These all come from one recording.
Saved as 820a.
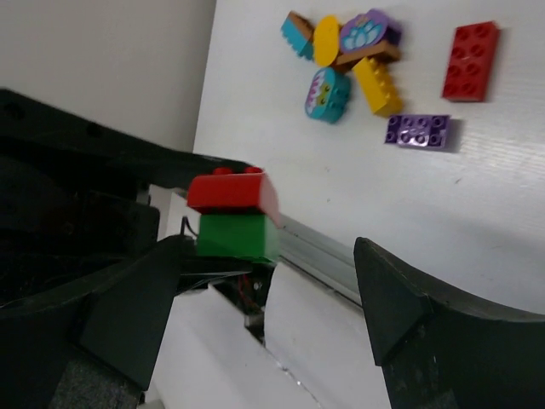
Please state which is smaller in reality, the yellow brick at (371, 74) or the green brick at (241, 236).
green brick
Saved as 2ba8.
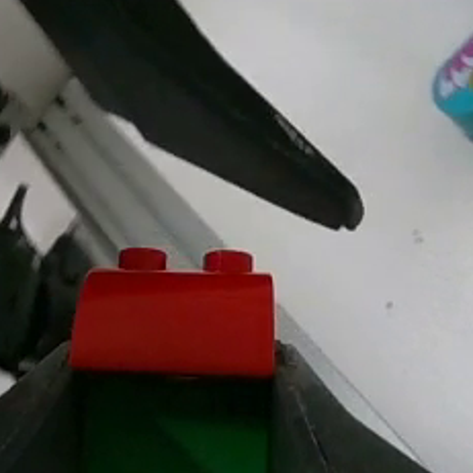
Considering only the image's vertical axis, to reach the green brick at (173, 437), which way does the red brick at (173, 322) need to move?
down
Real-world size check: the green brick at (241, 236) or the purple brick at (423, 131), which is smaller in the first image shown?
green brick
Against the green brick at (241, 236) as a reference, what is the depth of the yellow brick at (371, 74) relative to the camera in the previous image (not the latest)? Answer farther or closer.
farther
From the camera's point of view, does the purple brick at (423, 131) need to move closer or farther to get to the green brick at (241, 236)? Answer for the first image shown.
closer
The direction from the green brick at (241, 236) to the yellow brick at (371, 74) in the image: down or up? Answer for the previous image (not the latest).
up
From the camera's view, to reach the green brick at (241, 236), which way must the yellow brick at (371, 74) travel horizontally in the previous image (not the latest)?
left
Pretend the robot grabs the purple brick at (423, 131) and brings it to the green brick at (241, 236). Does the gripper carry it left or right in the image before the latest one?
left
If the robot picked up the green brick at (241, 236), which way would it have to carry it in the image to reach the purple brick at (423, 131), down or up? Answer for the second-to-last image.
up
